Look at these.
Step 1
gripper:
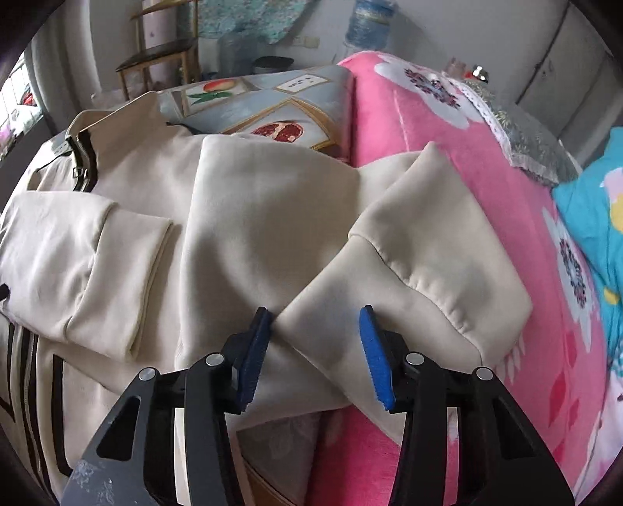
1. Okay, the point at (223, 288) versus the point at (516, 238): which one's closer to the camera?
From the camera's viewpoint, the closer of the point at (223, 288) and the point at (516, 238) is the point at (223, 288).
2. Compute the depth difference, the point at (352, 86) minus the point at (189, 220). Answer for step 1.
The distance from the camera to the point at (352, 86) minus the distance to the point at (189, 220) comes out to 14.4 centimetres.
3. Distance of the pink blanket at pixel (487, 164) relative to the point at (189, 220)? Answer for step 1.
The direct distance between the point at (189, 220) and the pink blanket at pixel (487, 164) works out to 29.9 centimetres.
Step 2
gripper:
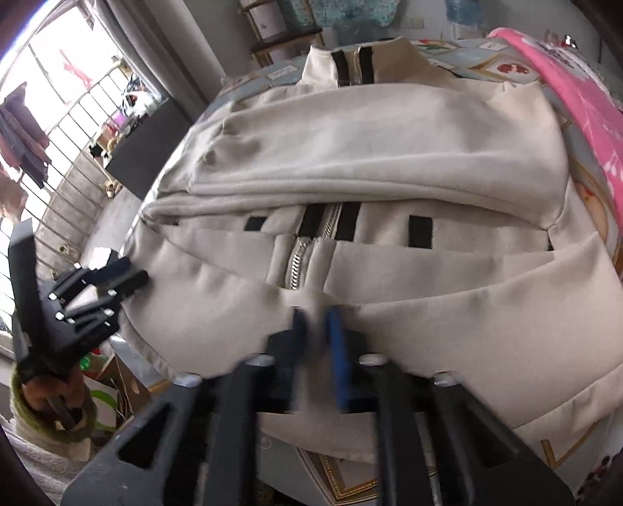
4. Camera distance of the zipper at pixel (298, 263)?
Relative to the camera, the zipper at pixel (298, 263) sits at a depth of 14.5 centimetres.
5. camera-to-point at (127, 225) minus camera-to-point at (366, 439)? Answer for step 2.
Measured from the camera, the point at (127, 225) sits behind the point at (366, 439) by 110.8 centimetres.
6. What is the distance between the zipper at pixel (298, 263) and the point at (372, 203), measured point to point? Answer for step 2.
The vector from the zipper at pixel (298, 263) to the point at (372, 203) has a length of 6.3 centimetres.
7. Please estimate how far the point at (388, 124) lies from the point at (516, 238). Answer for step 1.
A straight line from the point at (388, 124) to the point at (516, 238) would be 16.5 centimetres long.
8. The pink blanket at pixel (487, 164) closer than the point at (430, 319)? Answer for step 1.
nope
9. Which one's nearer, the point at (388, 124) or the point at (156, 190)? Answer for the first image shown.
When the point at (388, 124) and the point at (156, 190) are compared by distance to the camera, the closer is the point at (156, 190).
